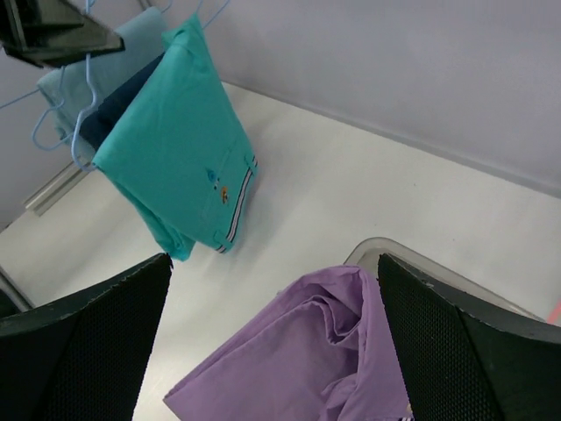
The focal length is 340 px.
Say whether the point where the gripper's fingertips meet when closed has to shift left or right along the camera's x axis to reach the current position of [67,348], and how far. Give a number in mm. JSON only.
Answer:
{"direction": "left", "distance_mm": 45}

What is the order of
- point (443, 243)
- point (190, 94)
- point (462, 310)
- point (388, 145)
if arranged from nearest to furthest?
point (462, 310) → point (190, 94) → point (443, 243) → point (388, 145)

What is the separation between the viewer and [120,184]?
1.295 ft

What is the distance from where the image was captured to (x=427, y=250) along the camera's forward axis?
1.947 ft

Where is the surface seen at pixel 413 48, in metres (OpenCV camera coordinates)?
(0.229, -0.284, 0.586)

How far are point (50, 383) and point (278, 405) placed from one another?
38.5cm

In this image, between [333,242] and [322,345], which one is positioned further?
[333,242]

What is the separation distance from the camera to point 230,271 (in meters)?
0.641

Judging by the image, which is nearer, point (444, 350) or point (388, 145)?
point (444, 350)

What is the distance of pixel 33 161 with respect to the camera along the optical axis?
0.855 metres

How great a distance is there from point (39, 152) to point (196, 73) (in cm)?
61.5

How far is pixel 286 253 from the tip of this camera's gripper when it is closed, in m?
0.495

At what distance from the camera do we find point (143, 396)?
54.8cm

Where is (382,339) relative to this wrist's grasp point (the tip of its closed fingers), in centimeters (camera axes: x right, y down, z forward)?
(10.6, 10.6, 19.2)

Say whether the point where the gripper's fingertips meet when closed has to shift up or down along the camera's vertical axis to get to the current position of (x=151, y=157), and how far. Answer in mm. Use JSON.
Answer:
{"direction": "up", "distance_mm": 90}

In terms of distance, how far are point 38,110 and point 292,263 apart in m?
0.713

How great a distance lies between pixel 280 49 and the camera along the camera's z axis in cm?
77.5

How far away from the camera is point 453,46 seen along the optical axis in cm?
54.4

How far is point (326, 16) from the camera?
640mm

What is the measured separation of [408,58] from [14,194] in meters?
0.960

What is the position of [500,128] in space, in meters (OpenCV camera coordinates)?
(0.390, -0.151, 0.602)

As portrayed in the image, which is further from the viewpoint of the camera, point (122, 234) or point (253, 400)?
point (122, 234)

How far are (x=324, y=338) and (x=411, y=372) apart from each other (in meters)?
0.300

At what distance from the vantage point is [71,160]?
0.926m

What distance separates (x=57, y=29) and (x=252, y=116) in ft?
1.901

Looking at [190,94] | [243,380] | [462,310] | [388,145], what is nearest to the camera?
[462,310]

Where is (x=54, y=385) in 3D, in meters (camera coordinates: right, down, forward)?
(-0.049, 0.037, 0.073)
